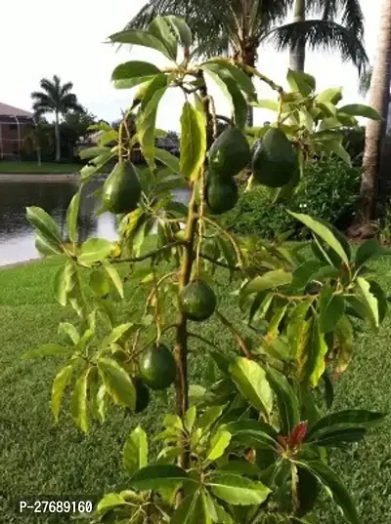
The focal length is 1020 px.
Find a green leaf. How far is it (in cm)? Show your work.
Pixel: (150, 117)
Edge pixels: (150, 167), (156, 75)
Apparent span = √((156 - 150)² + (167 - 75)²) = 92 px
Physical span ≈ 17.2 cm
Depth = focal length · physical span / apparent span = 1020 · 17.2 / 92 = 190.7 cm
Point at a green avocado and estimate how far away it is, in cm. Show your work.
Pixel: (274, 160)
Edge pixels: (272, 186), (277, 128)
Apparent span = √((277 - 272)² + (186 - 128)²) = 58 px
Physical span ≈ 11.2 cm
Depth = focal length · physical span / apparent span = 1020 · 11.2 / 58 = 197.0 cm
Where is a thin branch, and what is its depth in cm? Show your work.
Pixel: (151, 253)
Edge pixels: (111, 262), (187, 242)
Apparent span = √((187 - 111)² + (262 - 242)²) = 79 px
Physical span ≈ 15.5 cm
Depth = focal length · physical span / apparent span = 1020 · 15.5 / 79 = 200.1 cm
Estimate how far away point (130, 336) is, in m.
2.10
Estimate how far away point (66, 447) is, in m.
2.97
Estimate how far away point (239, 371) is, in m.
1.98
